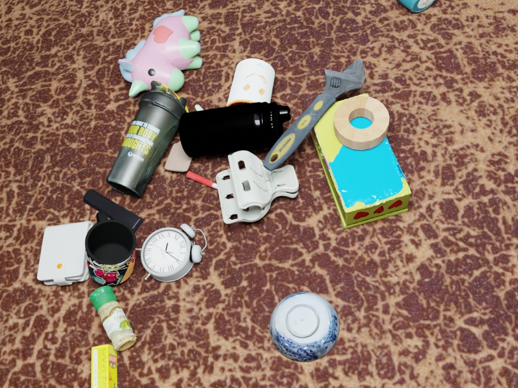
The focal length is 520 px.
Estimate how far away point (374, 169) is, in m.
0.886
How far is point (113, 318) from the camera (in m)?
0.860
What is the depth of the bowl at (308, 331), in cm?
82.6
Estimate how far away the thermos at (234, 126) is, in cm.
95.9
